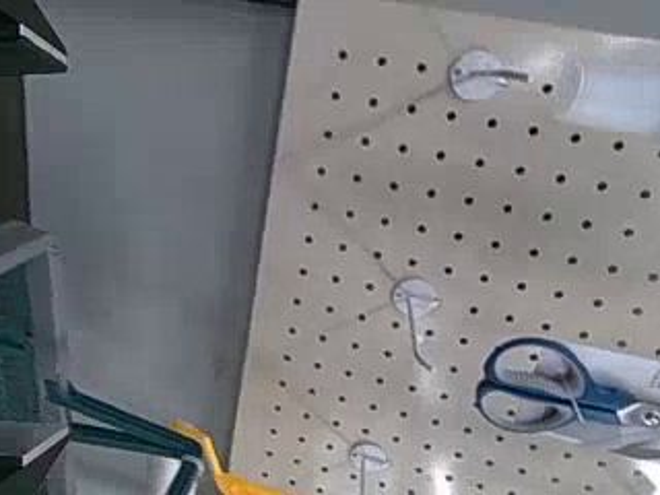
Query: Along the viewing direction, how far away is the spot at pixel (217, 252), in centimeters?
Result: Around 42.6 centimeters.
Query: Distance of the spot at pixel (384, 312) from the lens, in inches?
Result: Around 15.2 inches.
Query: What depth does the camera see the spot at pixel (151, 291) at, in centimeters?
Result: 44.9 centimeters or so.
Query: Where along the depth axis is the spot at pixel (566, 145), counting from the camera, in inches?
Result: Looks like 13.2 inches.
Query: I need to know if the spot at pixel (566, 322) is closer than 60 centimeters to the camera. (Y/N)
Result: Y
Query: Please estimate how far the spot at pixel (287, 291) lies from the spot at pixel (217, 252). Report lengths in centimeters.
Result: Somewhere around 8.6 centimeters.
